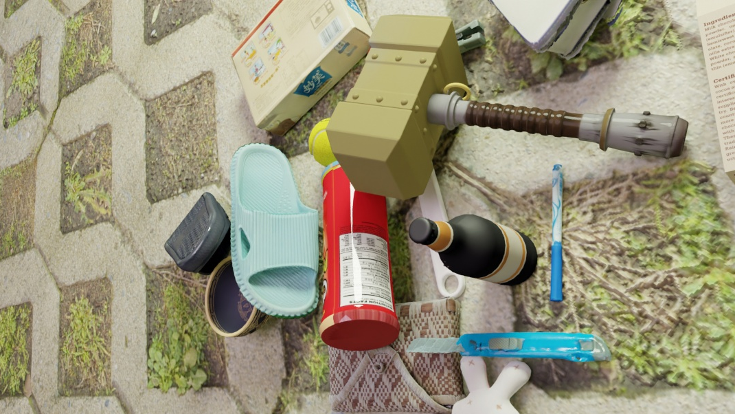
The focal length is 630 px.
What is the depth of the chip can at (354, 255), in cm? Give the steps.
Edge pixels: (338, 163), (338, 349)
True size across the view: about 21.5 cm
Apparent size = 349 - 163 = 186 px
Distance = focal length * true size / apparent size = 630 * 21.5 / 186 = 72.8 cm
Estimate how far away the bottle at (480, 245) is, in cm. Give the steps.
Edge pixels: (408, 231), (536, 261)
True size across the view: about 12.7 cm
Apparent size = sqrt((536 - 408)^2 + (261 - 231)^2) = 131 px
Distance = focal length * true size / apparent size = 630 * 12.7 / 131 = 61.1 cm
